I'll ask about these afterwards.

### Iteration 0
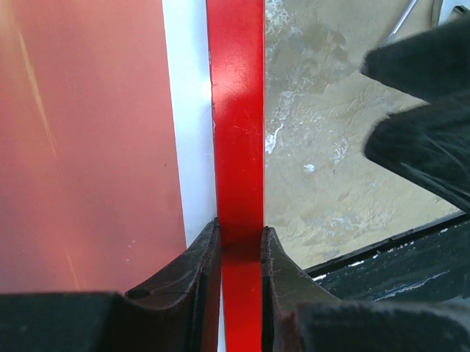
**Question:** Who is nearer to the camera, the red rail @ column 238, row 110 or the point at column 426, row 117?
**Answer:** the point at column 426, row 117

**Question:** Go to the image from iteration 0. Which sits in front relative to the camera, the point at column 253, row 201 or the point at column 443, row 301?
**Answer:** the point at column 253, row 201

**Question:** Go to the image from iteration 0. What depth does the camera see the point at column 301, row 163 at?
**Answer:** 0.270 m


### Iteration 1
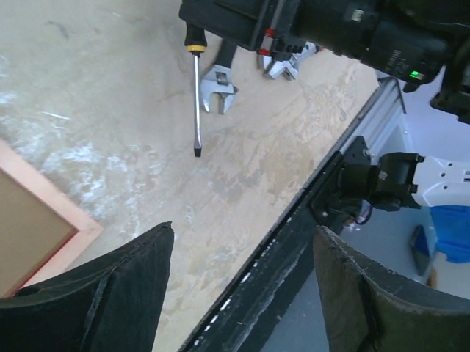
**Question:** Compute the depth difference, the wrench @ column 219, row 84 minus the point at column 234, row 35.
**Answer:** 0.122 m

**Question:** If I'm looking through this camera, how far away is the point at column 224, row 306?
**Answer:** 0.420 m

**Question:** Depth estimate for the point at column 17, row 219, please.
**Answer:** 0.274 m

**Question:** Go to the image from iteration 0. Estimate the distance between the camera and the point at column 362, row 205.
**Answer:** 0.299 m


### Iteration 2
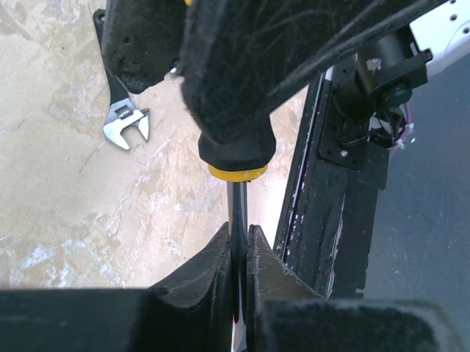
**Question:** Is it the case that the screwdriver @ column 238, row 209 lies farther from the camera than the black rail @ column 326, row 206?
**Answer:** no

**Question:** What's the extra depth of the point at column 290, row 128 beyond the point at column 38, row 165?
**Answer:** 0.080 m

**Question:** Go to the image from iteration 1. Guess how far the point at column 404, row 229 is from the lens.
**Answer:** 0.765 m

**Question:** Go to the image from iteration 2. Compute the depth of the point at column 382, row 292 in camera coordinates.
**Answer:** 0.397 m

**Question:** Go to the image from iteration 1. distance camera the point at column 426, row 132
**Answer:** 0.710 m

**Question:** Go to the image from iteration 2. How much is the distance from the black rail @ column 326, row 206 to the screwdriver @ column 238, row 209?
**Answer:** 0.332 m

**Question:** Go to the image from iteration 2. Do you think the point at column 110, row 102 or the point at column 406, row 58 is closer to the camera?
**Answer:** the point at column 406, row 58

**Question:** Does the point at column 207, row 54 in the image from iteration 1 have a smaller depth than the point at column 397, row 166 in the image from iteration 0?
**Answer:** no

